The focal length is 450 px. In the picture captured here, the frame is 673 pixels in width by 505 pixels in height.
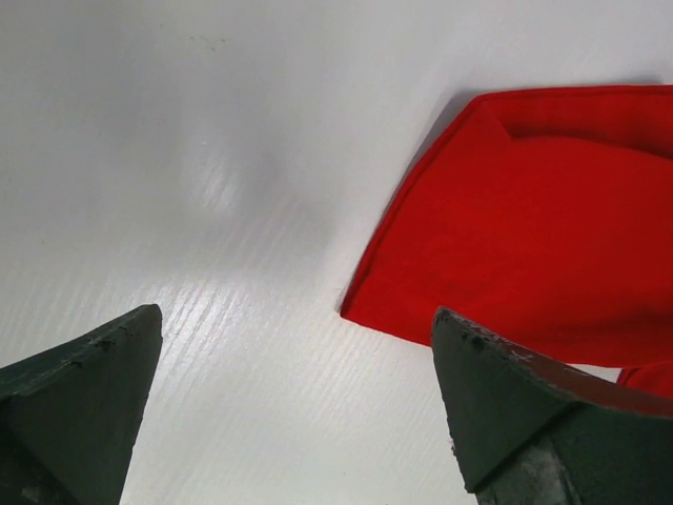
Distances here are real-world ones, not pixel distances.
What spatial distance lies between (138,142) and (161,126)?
0.43 inches

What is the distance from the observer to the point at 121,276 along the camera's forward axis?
0.181m

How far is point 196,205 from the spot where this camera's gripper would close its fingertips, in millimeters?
70

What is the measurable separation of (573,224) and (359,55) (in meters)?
0.152

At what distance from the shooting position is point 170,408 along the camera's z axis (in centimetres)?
20.5

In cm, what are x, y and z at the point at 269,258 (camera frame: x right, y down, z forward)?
(-3.1, 0.3, 20.3)

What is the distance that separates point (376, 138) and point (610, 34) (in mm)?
136

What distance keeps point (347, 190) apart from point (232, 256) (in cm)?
6.0

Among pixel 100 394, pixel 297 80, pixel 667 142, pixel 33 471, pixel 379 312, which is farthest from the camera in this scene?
pixel 667 142

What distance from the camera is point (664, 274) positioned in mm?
294

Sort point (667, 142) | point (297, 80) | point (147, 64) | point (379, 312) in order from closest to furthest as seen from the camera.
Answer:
point (147, 64), point (297, 80), point (379, 312), point (667, 142)

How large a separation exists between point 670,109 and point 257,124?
22.9 cm

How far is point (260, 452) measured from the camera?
0.229 m

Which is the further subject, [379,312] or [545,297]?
[545,297]

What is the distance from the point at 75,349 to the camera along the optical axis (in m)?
0.097

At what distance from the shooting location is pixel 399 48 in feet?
0.655

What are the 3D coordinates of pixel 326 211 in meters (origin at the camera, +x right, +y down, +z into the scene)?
(-0.005, -0.018, 0.207)

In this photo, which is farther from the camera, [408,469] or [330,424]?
[408,469]

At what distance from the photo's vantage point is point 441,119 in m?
0.216

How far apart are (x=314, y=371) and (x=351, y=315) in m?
0.035

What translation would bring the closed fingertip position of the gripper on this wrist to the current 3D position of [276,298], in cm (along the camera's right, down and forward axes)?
(-1.4, 0.1, 6.1)

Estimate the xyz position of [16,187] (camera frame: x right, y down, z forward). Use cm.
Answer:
(-12.0, -2.4, 15.8)

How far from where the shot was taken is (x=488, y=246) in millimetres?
244

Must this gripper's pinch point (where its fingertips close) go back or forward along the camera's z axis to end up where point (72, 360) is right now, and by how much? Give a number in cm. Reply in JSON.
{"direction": "back", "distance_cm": 5.9}

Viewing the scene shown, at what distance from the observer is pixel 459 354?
0.124 meters

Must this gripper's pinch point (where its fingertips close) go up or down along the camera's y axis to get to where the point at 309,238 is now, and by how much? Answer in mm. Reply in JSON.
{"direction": "up", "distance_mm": 27}

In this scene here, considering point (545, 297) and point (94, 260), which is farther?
point (545, 297)
